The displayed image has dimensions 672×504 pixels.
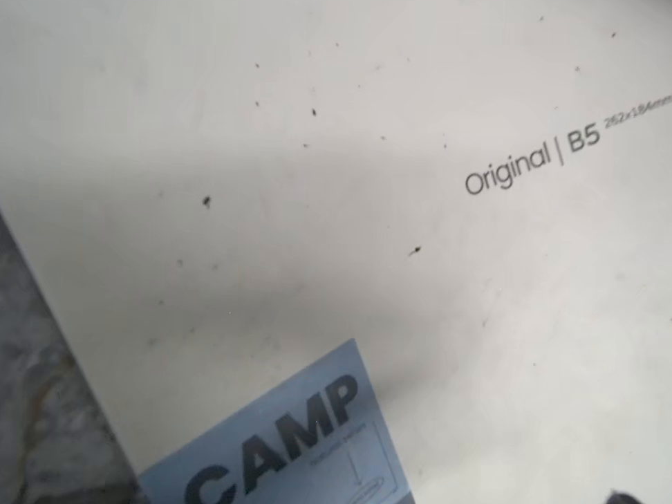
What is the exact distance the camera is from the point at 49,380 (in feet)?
0.30

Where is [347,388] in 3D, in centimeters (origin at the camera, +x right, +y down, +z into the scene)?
(0.4, 3.4, 12.4)

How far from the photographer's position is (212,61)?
105mm

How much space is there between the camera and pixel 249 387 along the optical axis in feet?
0.36

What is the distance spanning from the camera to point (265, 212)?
111 mm

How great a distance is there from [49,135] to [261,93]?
0.04m

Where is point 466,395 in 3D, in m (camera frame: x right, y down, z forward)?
(0.041, 0.041, 0.138)

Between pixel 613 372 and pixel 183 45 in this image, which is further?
pixel 613 372

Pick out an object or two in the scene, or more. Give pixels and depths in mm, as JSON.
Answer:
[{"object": "label", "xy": [281, 499], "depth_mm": 115}]

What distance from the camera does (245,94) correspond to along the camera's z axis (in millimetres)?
108

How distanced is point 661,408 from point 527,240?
0.08 m

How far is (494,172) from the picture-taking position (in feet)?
0.45

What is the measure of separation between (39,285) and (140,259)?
0.67 inches

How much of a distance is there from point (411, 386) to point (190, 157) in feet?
0.27

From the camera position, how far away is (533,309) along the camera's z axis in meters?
0.14

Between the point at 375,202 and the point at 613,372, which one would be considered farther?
the point at 613,372

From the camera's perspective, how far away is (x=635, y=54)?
0.446ft

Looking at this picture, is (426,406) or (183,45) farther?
(426,406)
